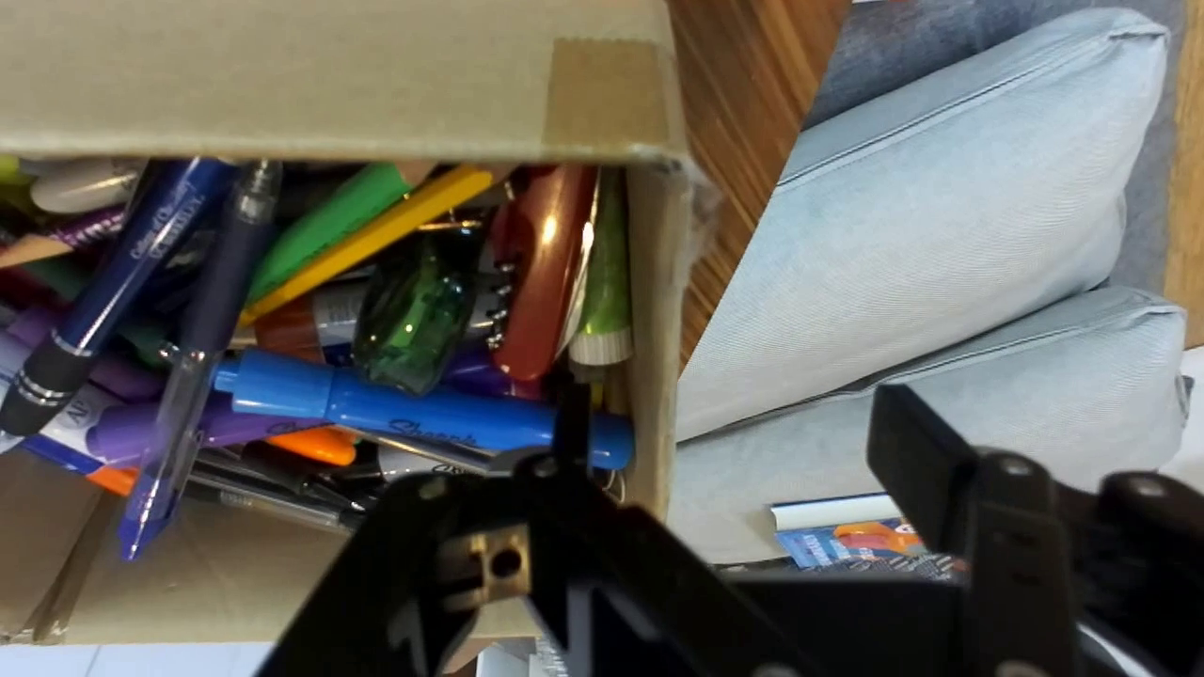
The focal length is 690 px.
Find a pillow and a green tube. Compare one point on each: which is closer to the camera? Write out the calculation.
Pillow: at (938, 227), depth ≈ 61.2 cm
Green tube: at (378, 186), depth ≈ 15.0 cm
Depths: 15.0 < 61.2
Closer: green tube
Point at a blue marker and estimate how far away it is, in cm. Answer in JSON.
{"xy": [282, 386], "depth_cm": 18.6}
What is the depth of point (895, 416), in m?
0.15
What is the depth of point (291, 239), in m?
0.16
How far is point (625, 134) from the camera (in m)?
0.10
